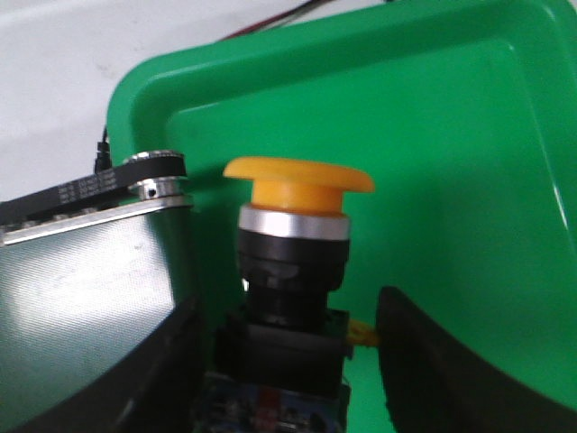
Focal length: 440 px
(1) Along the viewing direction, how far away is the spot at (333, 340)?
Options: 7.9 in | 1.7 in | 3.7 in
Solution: 3.7 in
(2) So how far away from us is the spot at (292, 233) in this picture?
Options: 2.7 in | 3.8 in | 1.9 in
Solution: 3.8 in
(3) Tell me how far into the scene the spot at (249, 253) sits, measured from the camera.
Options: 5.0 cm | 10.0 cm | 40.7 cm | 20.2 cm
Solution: 10.0 cm
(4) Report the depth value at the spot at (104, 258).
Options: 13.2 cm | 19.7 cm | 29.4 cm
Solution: 19.7 cm
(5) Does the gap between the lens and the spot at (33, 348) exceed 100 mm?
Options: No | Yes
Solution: Yes
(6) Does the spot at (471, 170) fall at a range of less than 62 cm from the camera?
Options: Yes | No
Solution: Yes
